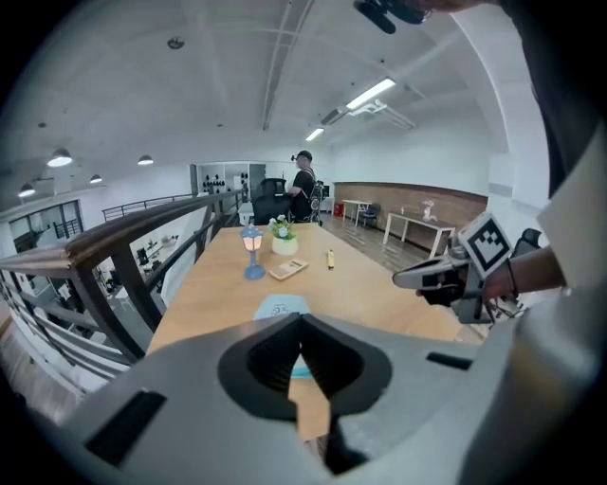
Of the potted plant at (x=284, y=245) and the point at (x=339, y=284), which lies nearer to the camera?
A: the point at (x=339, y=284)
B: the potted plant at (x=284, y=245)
A
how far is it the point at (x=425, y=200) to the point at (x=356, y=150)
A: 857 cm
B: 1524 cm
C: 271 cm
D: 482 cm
C
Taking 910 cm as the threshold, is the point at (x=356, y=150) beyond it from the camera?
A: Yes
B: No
B
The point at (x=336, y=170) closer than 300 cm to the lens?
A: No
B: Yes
A
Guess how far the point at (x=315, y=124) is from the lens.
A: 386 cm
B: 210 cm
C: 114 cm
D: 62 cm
A
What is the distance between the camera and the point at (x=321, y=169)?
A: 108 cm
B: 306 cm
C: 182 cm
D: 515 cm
D
